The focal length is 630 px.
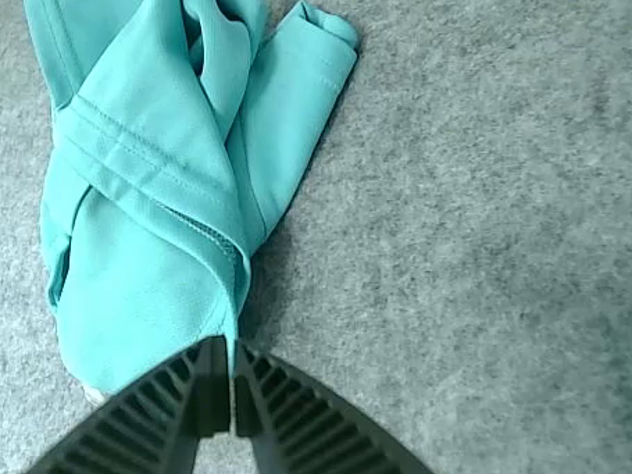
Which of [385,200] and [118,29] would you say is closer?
[385,200]

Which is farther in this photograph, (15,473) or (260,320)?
(15,473)

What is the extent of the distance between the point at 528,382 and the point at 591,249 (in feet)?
0.143

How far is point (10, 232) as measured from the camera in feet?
1.199

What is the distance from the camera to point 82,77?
1.001 feet

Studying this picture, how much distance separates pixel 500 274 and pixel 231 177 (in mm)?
108

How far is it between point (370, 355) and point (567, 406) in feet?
0.208

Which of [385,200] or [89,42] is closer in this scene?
[385,200]

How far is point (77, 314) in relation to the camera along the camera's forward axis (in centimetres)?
26.0

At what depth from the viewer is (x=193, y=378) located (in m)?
0.114

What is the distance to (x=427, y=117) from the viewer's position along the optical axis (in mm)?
237

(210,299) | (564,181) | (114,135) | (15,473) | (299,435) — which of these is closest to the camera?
(299,435)

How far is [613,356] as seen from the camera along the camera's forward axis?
0.181 metres

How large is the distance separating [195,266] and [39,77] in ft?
0.811

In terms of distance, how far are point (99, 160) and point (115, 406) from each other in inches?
6.86

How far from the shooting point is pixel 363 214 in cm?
23.8

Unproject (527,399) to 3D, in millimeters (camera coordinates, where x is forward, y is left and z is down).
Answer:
(189, -61, 48)

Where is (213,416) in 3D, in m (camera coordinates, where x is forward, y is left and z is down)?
(0.117, 0.019, 0.034)

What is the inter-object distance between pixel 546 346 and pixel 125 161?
0.171 meters

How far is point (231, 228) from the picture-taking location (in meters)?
0.234

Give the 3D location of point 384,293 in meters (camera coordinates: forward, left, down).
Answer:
(0.224, -0.024, 0.020)

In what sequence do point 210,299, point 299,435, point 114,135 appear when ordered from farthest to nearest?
point 114,135
point 210,299
point 299,435

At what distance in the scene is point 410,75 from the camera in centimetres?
24.6
